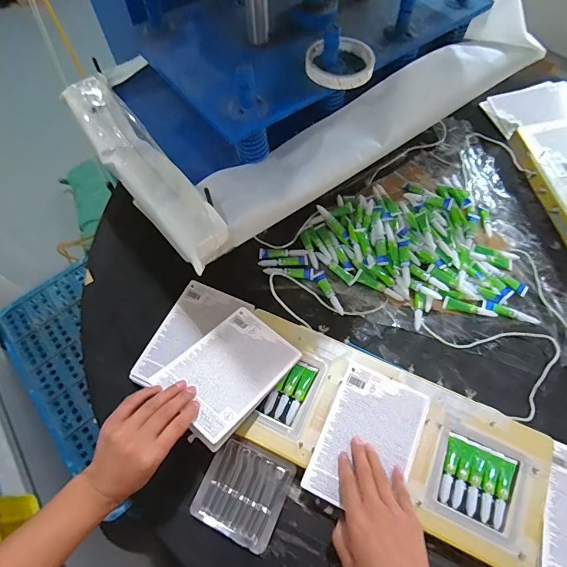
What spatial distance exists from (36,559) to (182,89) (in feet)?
1.75

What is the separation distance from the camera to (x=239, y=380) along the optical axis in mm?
483

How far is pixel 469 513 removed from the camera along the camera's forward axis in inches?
17.70

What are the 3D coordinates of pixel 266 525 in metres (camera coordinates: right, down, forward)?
(-0.021, 0.297, 0.464)

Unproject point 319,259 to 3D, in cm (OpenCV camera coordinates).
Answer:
(6.0, -4.0, 63.7)

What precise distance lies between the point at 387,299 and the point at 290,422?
24.8cm

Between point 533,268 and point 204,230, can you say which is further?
point 533,268

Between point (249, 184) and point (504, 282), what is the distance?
0.44 metres

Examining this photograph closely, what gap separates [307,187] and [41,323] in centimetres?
80.7

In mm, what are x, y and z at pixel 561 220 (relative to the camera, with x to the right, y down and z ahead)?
(477, -108, 651)

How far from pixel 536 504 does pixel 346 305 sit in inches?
13.38

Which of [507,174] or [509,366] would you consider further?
[507,174]

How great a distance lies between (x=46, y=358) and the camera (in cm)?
90.1

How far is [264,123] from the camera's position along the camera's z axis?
1.569 ft

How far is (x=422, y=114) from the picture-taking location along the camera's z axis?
1.877 feet

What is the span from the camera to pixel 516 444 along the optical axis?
1.566ft

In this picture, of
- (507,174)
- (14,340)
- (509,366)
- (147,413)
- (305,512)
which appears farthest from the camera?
(14,340)

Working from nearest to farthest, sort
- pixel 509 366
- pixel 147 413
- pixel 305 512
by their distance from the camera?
pixel 147 413 → pixel 305 512 → pixel 509 366

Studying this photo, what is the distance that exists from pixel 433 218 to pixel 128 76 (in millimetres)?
549

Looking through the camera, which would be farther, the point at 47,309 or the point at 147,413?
the point at 47,309

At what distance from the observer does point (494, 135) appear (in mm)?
769

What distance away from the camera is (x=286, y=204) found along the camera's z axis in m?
0.52

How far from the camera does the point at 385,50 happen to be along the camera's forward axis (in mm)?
530
